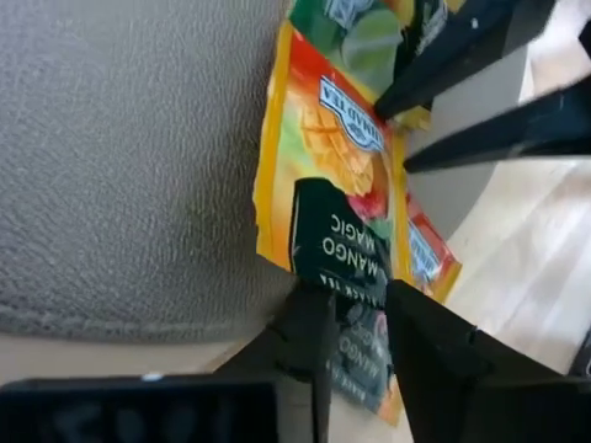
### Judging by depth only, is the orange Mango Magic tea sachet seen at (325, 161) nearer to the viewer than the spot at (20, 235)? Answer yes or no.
no

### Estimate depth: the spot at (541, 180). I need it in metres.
approximately 0.24 metres

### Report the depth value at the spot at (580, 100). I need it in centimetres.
approximately 11 centimetres

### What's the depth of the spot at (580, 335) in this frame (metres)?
approximately 0.30 metres

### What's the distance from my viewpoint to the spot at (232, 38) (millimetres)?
approximately 110 millimetres

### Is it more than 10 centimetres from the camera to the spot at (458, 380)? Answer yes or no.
no

